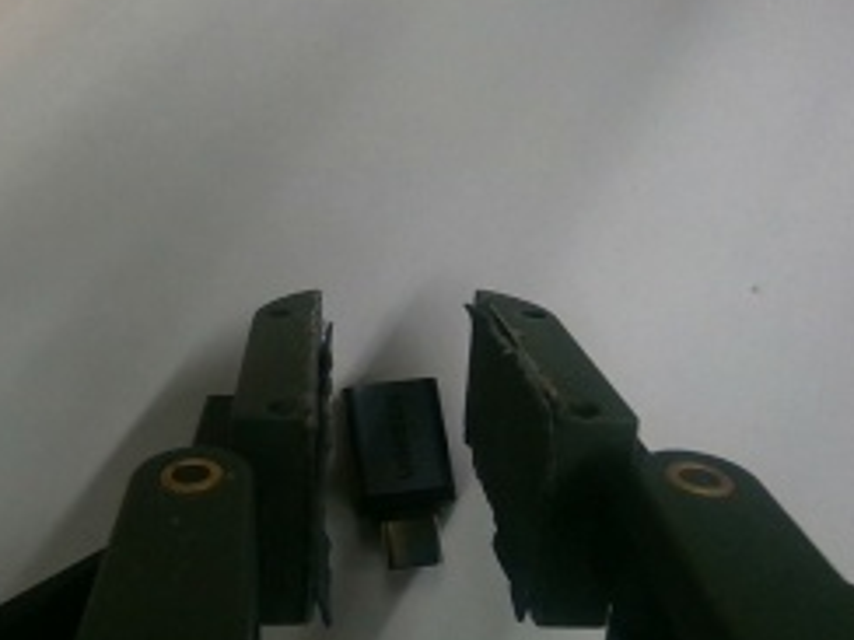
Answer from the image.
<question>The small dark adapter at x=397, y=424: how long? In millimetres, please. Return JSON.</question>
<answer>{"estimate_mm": 27}</answer>
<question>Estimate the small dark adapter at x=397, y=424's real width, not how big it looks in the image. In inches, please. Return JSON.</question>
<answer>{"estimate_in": 0.5}</answer>
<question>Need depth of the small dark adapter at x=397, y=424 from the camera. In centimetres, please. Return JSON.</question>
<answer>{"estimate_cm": 11.1}</answer>
